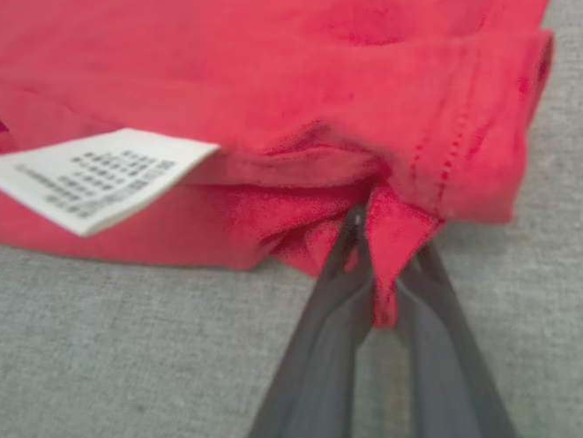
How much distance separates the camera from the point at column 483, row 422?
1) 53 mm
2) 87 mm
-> 1
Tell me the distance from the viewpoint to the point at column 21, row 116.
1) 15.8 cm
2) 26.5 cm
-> 1
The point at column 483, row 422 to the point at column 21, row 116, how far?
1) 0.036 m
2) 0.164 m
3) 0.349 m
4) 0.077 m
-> 2
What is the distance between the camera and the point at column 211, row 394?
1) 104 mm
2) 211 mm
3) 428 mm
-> 1
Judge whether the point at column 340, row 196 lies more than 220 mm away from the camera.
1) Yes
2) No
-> 2
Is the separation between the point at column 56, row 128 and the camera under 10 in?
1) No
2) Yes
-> 2
